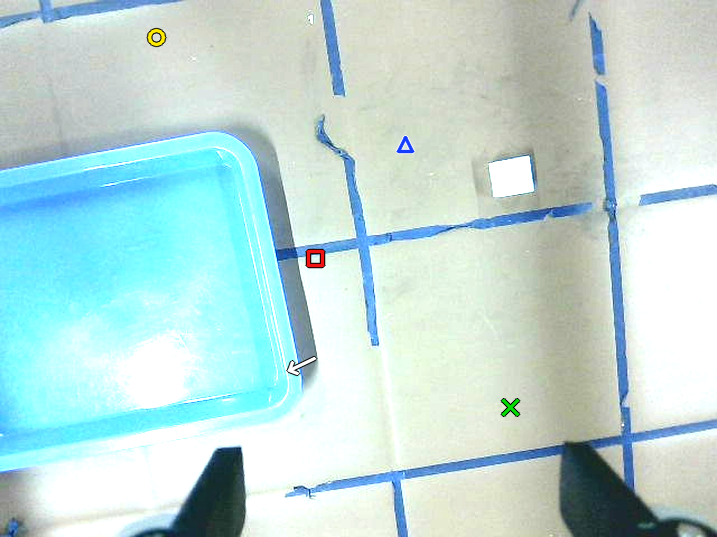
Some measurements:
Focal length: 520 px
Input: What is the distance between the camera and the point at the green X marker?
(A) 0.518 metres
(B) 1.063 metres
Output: (A)
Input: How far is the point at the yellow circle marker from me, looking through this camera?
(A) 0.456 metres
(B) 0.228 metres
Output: (A)
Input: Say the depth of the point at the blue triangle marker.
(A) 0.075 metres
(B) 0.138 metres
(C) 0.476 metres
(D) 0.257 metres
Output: (C)
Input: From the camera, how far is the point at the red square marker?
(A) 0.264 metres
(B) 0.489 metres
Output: (B)
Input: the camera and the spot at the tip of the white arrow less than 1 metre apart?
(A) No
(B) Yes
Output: (B)
